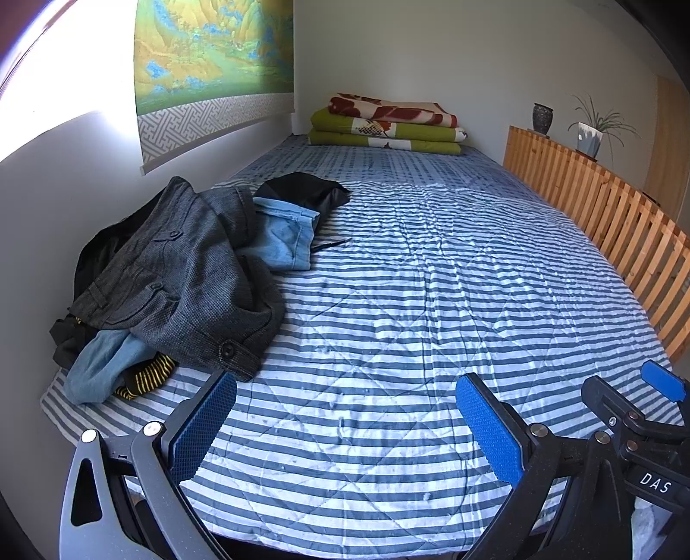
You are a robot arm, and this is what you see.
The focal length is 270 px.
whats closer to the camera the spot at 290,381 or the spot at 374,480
the spot at 374,480
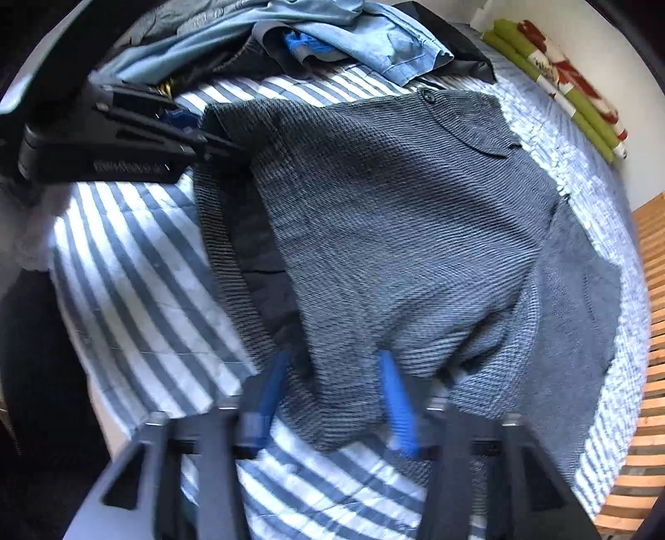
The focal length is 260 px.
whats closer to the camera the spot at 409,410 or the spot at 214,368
the spot at 409,410
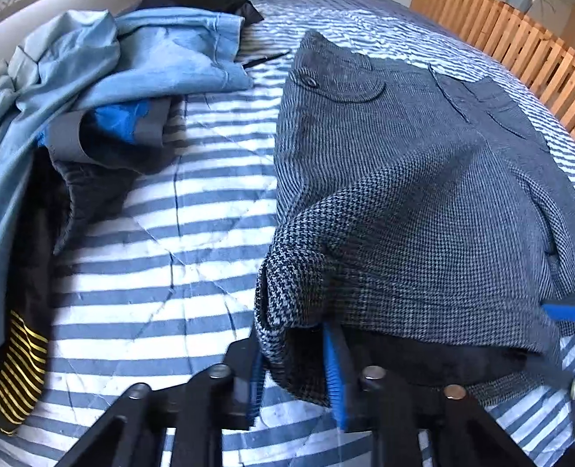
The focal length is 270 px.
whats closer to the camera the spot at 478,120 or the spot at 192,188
the spot at 192,188
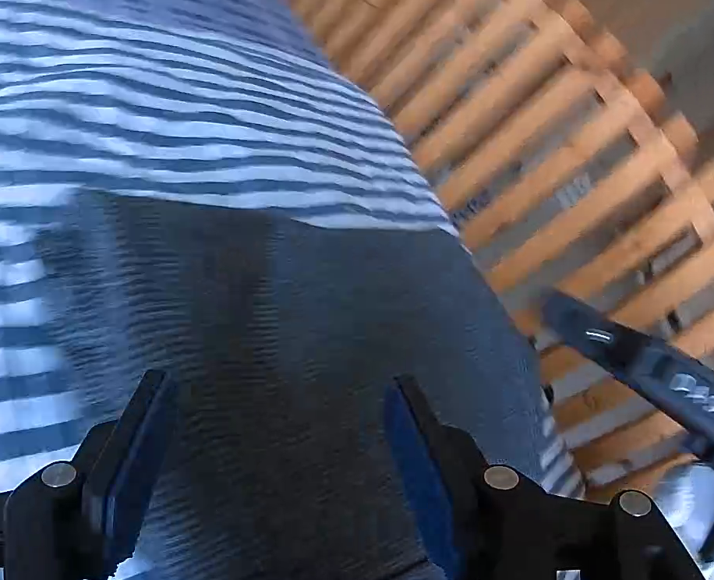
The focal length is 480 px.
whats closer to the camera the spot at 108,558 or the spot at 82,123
the spot at 108,558
